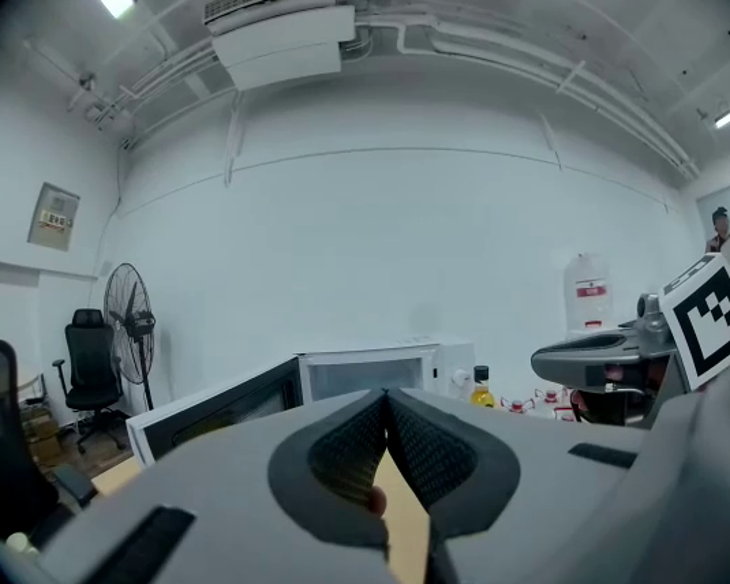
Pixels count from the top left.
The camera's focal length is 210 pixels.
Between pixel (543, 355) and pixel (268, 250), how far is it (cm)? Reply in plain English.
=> Going straight from pixel (268, 250) to pixel (543, 355) covers 131 centimeters.
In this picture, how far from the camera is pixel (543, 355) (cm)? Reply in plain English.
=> Looking through the camera, pixel (543, 355) is about 15 centimeters away.
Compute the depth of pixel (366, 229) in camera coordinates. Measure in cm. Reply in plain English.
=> From where the picture was taken, pixel (366, 229) is about 115 centimeters away.
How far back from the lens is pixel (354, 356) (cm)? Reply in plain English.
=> In camera coordinates, pixel (354, 356) has a depth of 46 centimeters.
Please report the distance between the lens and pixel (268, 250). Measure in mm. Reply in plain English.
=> In this image, the depth of pixel (268, 250) is roughly 1180 millimeters.
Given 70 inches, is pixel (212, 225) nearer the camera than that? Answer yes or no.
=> yes
